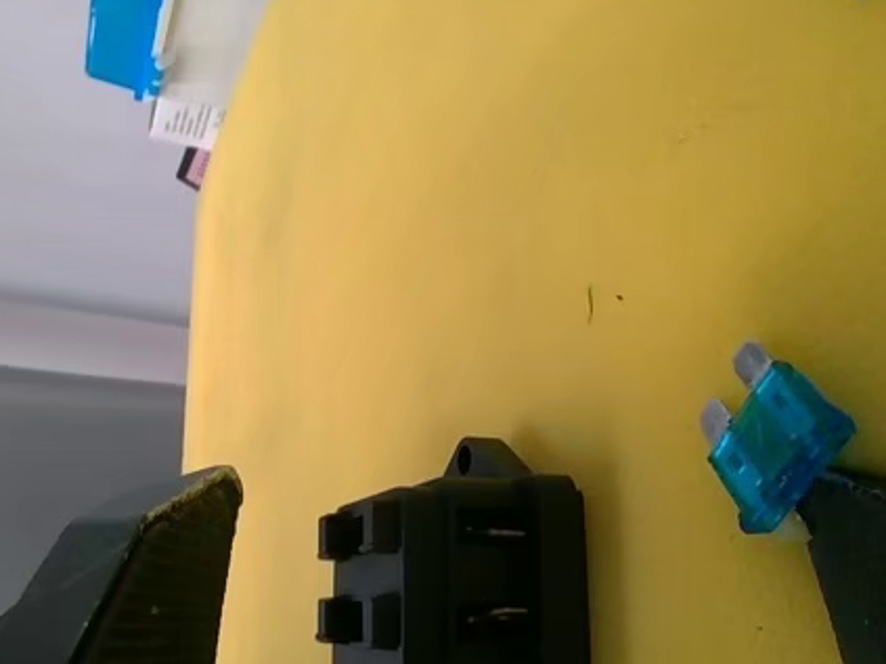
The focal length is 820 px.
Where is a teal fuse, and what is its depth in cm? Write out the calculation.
Position in the image: (780, 449)
Endpoints: (722, 482), (807, 379)
Size in pixels = √((807 − 722)² + (482 − 379)²) = 134 px
Actual size ≈ 1.6 cm
Depth = focal length × actual size ÷ size in pixels = 820 × 1.6 ÷ 134 = 9.8 cm
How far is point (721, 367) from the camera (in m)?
0.114
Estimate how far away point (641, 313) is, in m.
0.133
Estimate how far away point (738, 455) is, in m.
0.101
